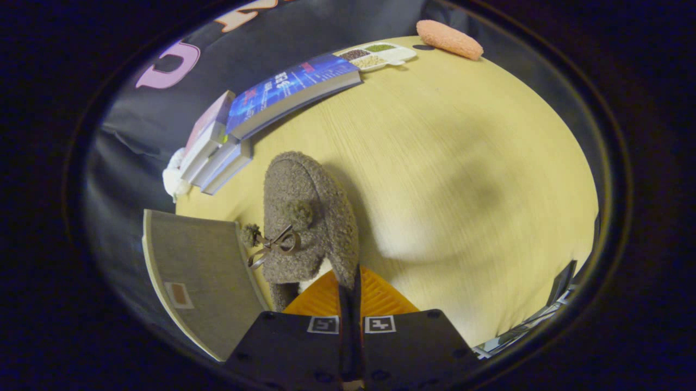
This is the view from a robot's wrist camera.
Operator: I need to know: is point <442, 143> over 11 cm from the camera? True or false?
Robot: true
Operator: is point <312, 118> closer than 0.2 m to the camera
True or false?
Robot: false
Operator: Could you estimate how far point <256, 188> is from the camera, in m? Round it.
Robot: 0.28 m
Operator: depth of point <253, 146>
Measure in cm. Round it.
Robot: 32 cm
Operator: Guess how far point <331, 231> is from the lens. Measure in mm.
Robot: 124 mm
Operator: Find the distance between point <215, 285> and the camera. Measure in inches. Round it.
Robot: 7 in
